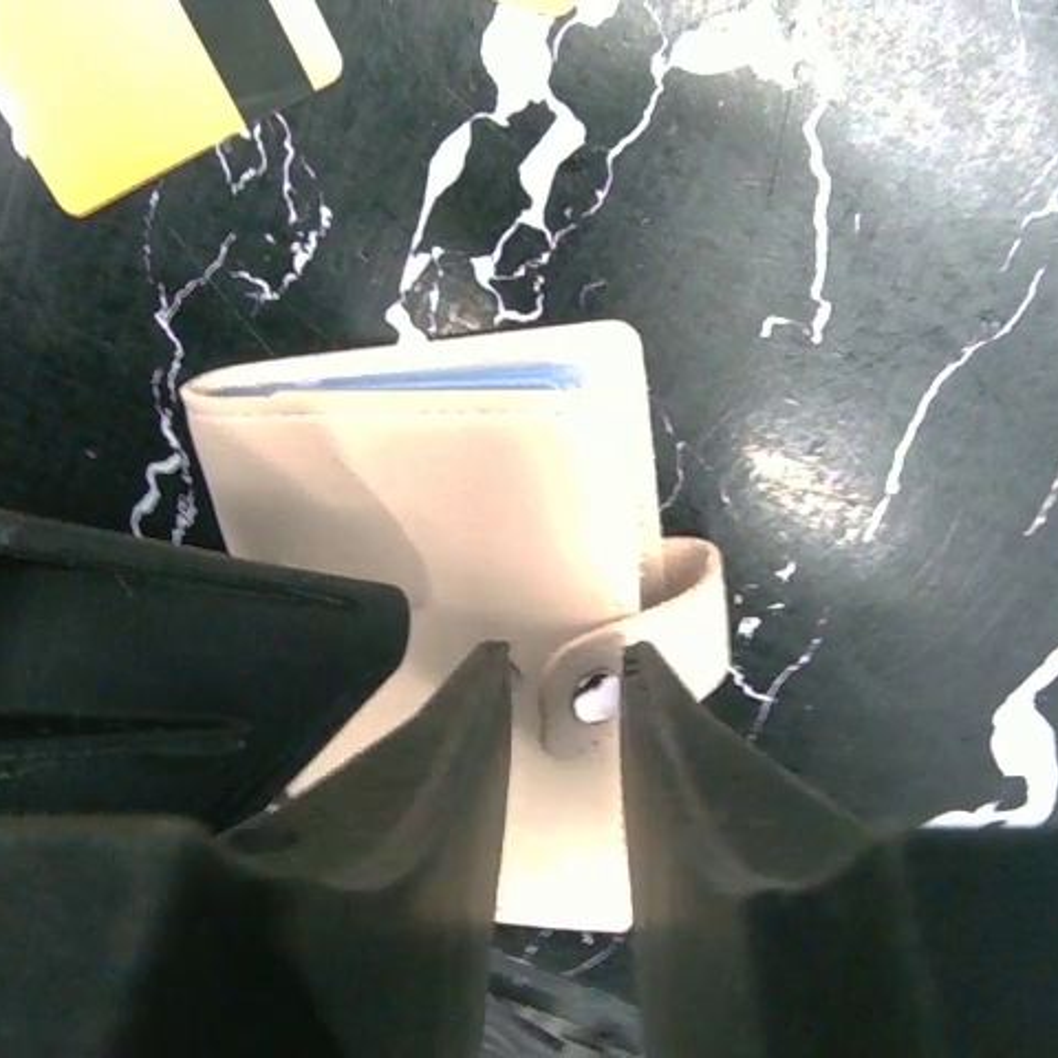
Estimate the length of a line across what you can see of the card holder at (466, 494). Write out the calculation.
Physical size ≈ 11.1 cm
Opposite edges: (414, 348), (575, 928)
Apparent size = √((575 - 414)² + (928 - 348)²) = 602 px
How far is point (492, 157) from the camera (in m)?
0.152
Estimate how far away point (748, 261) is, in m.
0.157
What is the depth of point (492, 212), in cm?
15.6
